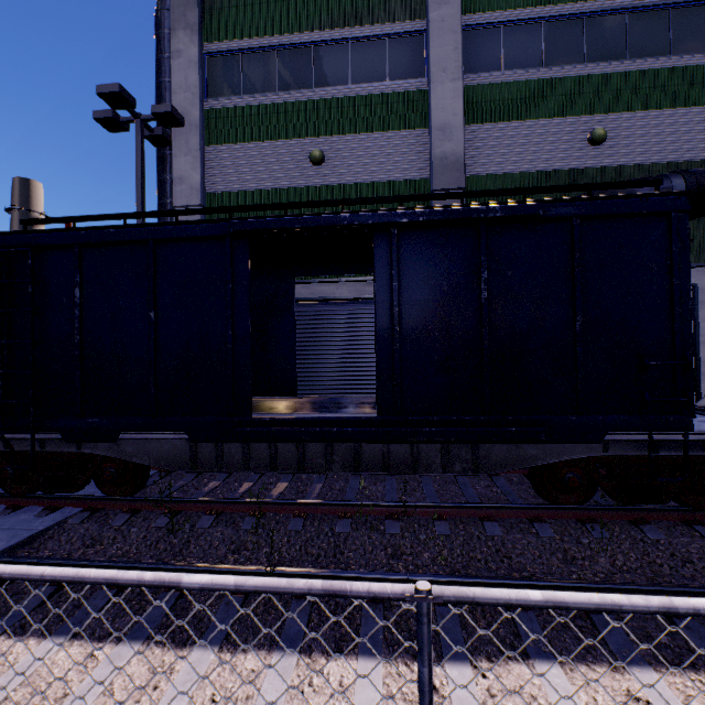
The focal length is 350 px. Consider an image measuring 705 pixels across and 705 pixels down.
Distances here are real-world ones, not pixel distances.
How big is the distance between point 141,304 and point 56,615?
13.8ft

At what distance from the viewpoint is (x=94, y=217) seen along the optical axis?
637cm

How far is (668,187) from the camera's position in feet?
27.5

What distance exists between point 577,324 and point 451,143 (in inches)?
300

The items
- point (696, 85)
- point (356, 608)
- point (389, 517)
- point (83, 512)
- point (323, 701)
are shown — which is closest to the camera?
point (323, 701)

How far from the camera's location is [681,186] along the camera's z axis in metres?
8.32

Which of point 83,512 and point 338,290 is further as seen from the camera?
point 338,290

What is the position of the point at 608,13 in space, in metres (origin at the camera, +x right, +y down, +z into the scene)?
(7.38, -9.77, 10.16)

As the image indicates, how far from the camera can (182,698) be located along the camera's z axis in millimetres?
2799

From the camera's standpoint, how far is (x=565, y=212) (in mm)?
5188

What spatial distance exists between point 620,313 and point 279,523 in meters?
6.13

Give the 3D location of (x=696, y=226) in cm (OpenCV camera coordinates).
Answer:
(958, -351, 981)

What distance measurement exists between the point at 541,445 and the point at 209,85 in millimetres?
13840

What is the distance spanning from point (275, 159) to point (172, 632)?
1156 cm

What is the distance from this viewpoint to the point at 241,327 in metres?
5.72

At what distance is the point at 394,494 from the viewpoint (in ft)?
22.3

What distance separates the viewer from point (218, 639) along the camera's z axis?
3.38m

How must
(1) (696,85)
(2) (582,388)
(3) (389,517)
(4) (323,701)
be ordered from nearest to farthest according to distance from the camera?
(4) (323,701) → (2) (582,388) → (3) (389,517) → (1) (696,85)

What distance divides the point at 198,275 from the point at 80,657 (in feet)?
15.7

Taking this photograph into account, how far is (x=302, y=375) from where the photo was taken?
11.1 meters

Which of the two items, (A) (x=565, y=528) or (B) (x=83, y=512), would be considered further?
(B) (x=83, y=512)

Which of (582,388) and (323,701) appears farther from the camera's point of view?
(582,388)

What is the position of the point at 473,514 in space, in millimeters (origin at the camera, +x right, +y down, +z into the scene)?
(1933, 2604, 5648)
